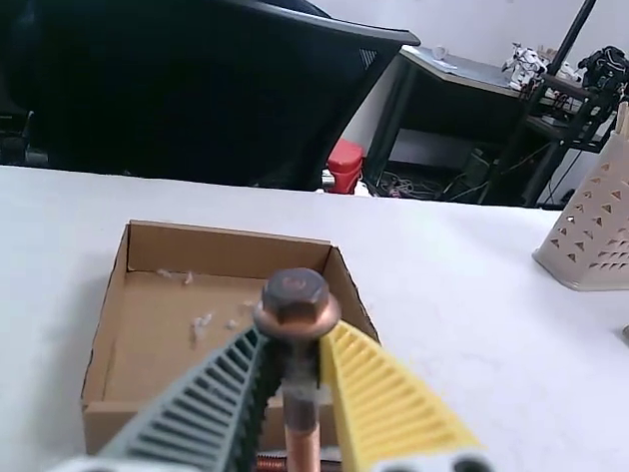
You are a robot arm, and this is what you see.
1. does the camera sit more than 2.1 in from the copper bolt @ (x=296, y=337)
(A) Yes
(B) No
(A) Yes
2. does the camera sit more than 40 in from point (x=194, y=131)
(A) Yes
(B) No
(B) No
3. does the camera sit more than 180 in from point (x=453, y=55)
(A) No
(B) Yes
(A) No
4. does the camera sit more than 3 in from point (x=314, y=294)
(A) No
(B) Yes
(B) Yes
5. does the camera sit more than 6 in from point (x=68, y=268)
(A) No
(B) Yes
(B) Yes
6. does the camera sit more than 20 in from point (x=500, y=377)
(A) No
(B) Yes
(A) No
